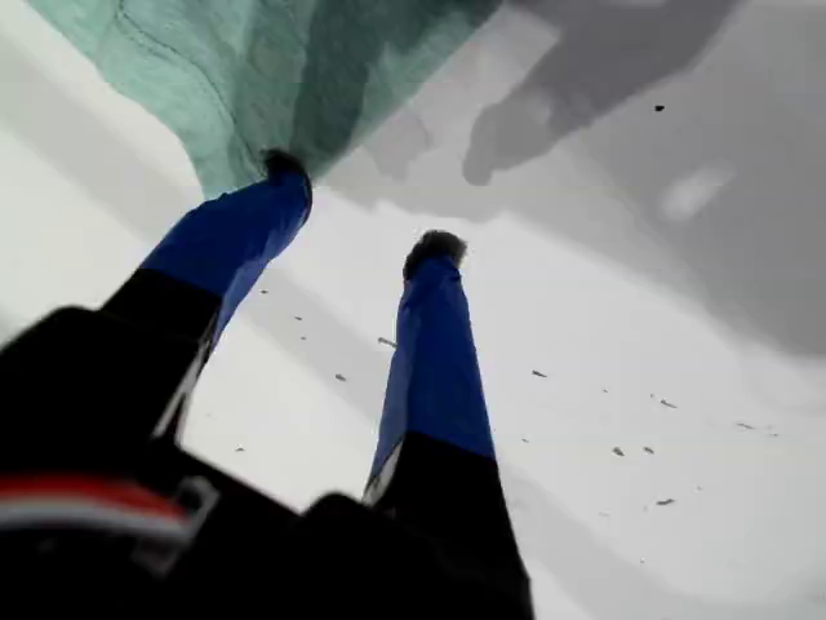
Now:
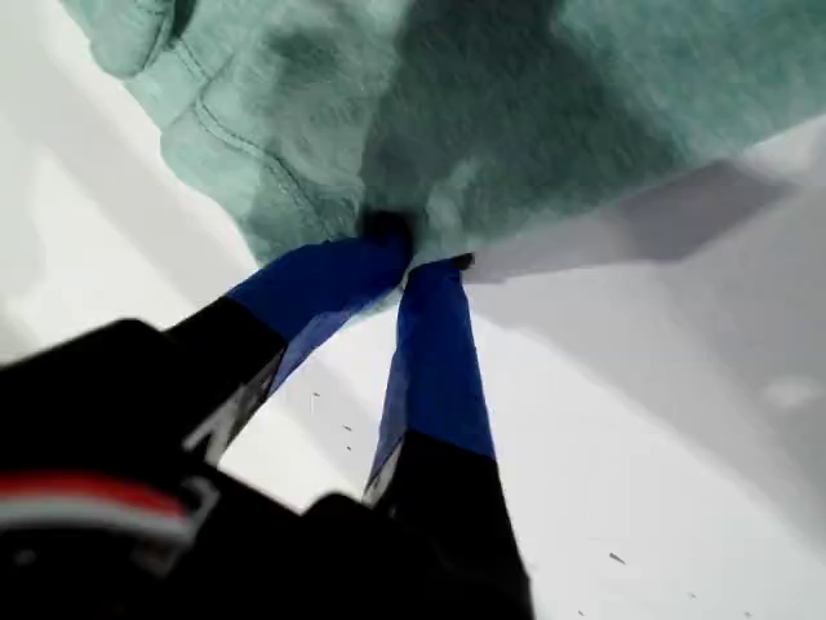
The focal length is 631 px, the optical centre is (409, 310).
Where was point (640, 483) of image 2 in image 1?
[536, 279]
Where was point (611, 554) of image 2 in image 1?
[533, 371]
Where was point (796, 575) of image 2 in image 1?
[683, 329]
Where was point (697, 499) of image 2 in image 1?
[583, 277]
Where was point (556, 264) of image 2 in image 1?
[418, 77]
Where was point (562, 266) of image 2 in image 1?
[423, 78]
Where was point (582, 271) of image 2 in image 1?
[440, 77]
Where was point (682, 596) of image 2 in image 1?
[600, 387]
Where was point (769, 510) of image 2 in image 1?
[641, 267]
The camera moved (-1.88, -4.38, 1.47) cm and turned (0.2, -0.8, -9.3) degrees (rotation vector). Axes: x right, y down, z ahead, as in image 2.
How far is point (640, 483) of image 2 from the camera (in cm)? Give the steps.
In image 1: (536, 279)
Lens distortion: small
Without the rotation = (536, 279) rotated by (-0.2, 0.8, 9.3) degrees = (548, 303)
Disparity in y = 303 − 483 = -180 px
Pixels from centre = 303 − 310 = -7 px
Depth = (focal length × move down − pixels from centre × move ahead) / disparity = (631 × (-4.38) − (-7) × 1.47) / (-180) = (-2763.78 − (-10.29)) / (-180) = -2753.49 / (-180) = 15.3 cm
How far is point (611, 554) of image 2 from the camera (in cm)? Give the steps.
In image 1: (533, 371)
Lens distortion: small
Without the rotation = (533, 371) rotated by (-0.2, 0.8, 9.3) degrees = (530, 393)
Disparity in y = 393 − 554 = -161 px
Pixels from centre = 393 − 310 = 83 px
Depth = (focal length × move down − pixels from centre × move ahead) / disparity = (631 × (-4.38) − 83 × 1.47) / (-161) = (-2763.78 − 122.01) / (-161) = -2885.79 / (-161) = 17.9 cm
